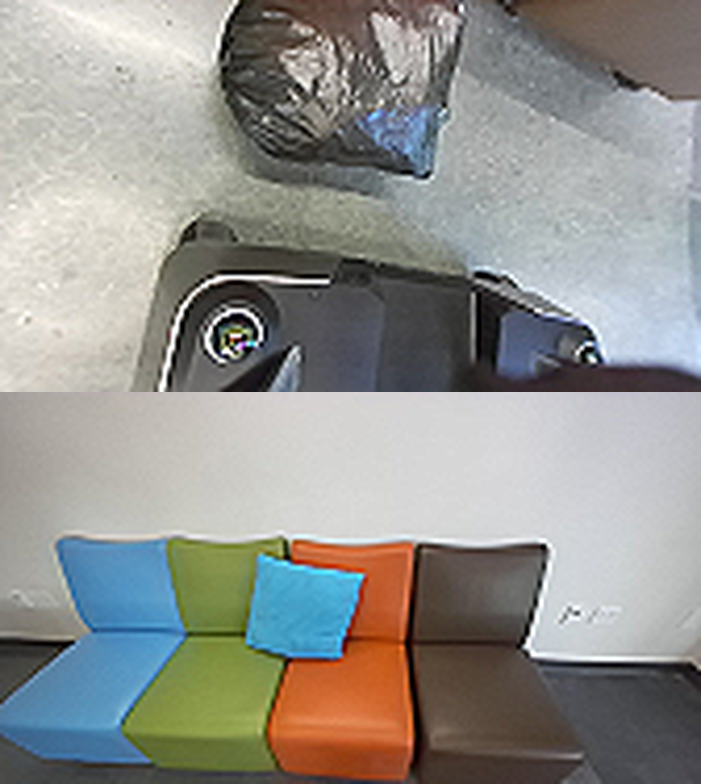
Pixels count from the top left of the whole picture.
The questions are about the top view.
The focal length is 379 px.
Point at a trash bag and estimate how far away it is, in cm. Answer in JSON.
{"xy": [335, 85], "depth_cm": 49.8}
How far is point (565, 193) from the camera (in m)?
1.01
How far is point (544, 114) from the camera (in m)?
0.96
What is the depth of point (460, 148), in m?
0.85
